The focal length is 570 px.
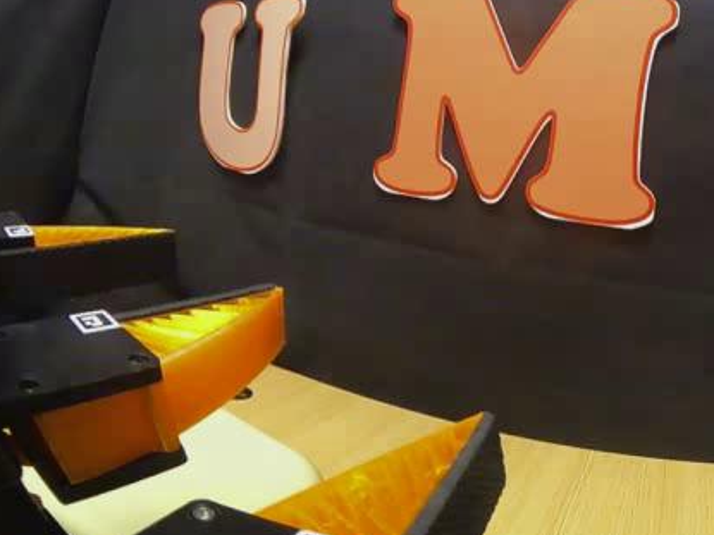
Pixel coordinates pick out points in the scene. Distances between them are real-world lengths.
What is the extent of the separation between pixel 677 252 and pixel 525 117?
244 mm

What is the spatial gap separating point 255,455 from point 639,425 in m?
0.47

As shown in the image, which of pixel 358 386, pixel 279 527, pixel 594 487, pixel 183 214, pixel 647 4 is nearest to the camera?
pixel 279 527

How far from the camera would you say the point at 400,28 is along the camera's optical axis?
656mm

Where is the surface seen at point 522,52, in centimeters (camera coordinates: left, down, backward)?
(-17.5, -27.8, -56.5)

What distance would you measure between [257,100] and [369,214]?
0.918ft

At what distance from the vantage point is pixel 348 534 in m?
0.10

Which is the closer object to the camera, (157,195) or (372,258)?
(372,258)

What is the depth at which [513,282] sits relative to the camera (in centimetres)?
64.3

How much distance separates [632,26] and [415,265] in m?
0.43

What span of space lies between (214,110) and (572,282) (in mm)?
645

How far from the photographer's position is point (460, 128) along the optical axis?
62.7 centimetres

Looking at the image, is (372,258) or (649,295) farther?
(372,258)

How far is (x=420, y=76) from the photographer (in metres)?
0.65

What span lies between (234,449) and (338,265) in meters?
0.33

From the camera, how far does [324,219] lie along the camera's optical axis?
2.578ft

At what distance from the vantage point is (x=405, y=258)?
72.3 centimetres

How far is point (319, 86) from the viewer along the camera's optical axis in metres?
0.74

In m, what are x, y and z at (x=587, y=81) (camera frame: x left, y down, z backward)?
(-0.241, -0.230, -0.526)

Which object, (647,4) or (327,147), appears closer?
(647,4)

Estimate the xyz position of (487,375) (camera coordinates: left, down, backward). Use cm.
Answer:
(-16.3, 16.4, -71.2)

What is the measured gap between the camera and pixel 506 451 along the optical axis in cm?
70.1

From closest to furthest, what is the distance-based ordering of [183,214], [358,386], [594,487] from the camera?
[594,487] → [358,386] → [183,214]
